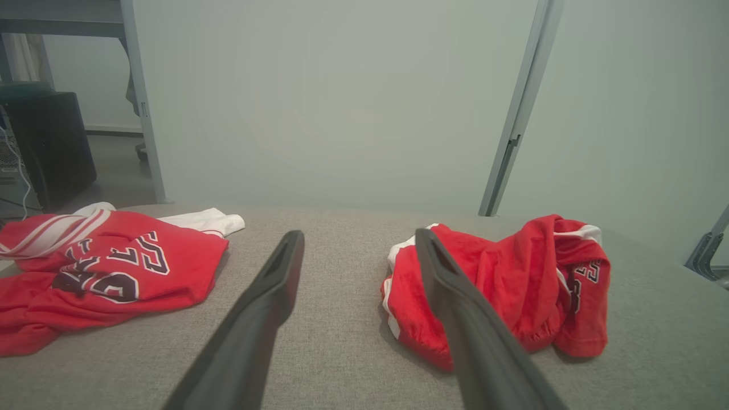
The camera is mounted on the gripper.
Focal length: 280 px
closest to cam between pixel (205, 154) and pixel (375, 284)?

pixel (375, 284)

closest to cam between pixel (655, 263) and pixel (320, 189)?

pixel (655, 263)

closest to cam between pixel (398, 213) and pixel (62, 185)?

pixel (398, 213)

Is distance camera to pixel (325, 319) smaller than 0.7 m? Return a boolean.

true

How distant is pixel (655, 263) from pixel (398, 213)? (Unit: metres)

0.458

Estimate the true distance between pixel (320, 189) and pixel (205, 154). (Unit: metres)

0.320

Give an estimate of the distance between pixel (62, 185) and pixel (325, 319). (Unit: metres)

1.500

